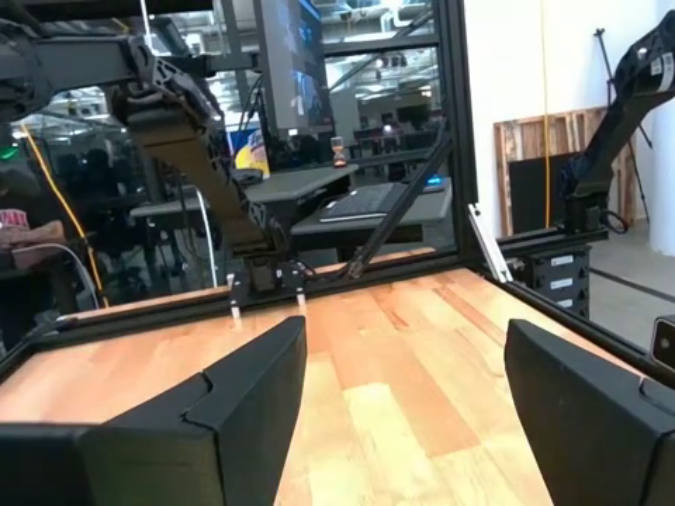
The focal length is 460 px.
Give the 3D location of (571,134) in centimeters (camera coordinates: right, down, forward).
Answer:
(170.8, -86.6, 322.6)

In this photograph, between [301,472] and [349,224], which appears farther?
[349,224]

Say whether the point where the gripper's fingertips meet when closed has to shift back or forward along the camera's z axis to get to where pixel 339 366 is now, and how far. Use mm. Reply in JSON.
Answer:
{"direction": "forward", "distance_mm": 431}

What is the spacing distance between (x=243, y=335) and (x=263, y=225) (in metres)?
0.17

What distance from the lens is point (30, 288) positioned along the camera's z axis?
2.08 meters

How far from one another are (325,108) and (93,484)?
1474 mm

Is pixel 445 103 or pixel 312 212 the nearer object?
pixel 445 103

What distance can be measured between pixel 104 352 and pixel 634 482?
0.76 m

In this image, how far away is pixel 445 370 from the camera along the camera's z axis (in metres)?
0.49

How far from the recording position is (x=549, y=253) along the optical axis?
2.752ft

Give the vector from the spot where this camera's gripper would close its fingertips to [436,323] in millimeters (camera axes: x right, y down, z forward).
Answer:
(119, 76, 502)

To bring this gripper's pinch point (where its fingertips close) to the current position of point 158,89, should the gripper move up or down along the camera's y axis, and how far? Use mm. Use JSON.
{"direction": "up", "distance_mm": 176}

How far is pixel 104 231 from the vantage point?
2.71 metres

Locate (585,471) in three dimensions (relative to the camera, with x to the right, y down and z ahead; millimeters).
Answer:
(40, 36, 71)

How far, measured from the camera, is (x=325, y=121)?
1423 mm

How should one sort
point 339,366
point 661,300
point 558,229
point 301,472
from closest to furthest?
point 301,472
point 339,366
point 558,229
point 661,300

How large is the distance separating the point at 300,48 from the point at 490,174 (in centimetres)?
245.0

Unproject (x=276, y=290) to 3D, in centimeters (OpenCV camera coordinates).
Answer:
(-10.3, 6.4, 78.2)

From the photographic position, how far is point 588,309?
2.853ft

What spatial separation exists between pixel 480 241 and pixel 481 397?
1.270 ft

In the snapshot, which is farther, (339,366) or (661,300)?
(661,300)

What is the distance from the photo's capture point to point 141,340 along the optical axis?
2.364 feet

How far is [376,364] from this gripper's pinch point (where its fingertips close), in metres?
0.44

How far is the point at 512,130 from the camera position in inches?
126.14

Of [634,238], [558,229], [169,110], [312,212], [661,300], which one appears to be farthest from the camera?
[634,238]

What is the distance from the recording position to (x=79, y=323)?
2.586ft

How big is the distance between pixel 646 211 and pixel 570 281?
3260 millimetres
